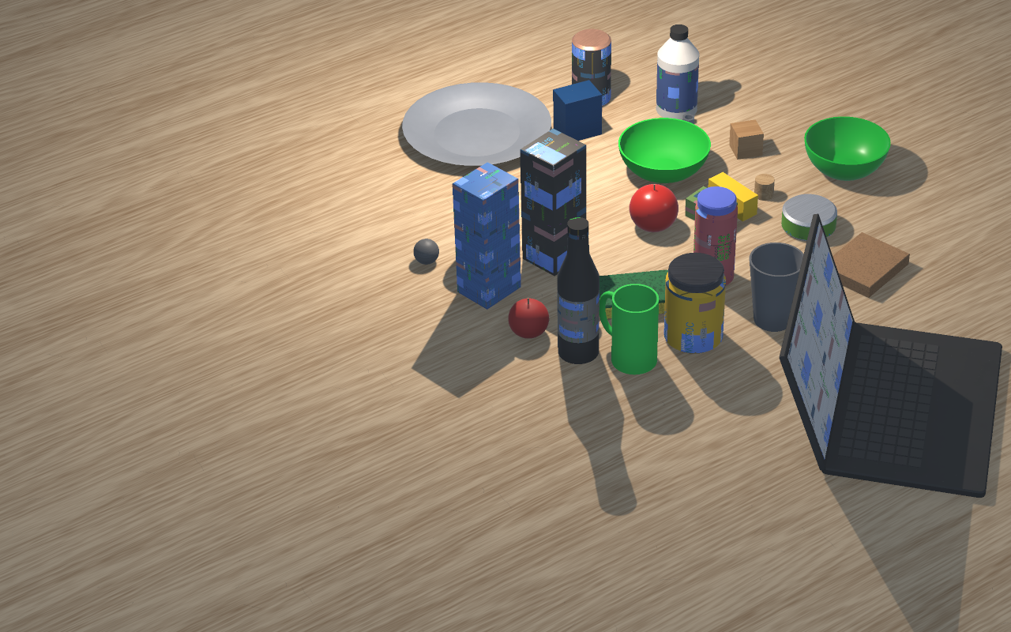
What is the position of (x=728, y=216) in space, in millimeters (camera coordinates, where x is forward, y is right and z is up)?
(3078, 328, 147)

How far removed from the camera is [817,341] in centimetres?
287.6

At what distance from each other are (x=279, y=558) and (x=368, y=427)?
0.894 ft

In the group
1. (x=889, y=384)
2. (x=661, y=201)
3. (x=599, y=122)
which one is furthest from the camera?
(x=599, y=122)

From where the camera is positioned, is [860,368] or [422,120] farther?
[422,120]

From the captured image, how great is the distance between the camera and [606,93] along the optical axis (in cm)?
354.1

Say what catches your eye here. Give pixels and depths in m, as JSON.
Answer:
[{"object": "cup", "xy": [773, 284], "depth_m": 3.010}, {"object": "cylinder", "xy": [764, 186], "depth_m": 3.316}]

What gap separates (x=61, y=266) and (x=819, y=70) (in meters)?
1.337

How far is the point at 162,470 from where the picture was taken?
9.442ft

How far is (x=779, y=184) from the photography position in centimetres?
336.7

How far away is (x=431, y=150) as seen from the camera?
3.441 meters

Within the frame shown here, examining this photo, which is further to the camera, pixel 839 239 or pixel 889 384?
pixel 839 239

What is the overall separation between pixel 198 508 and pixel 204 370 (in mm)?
288

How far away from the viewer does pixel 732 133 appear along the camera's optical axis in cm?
342.6

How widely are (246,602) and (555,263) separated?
0.784 meters

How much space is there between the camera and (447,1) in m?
3.839

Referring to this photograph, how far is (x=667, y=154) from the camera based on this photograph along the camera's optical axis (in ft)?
11.255

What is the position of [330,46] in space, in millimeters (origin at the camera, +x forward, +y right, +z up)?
(3727, -312, 480)
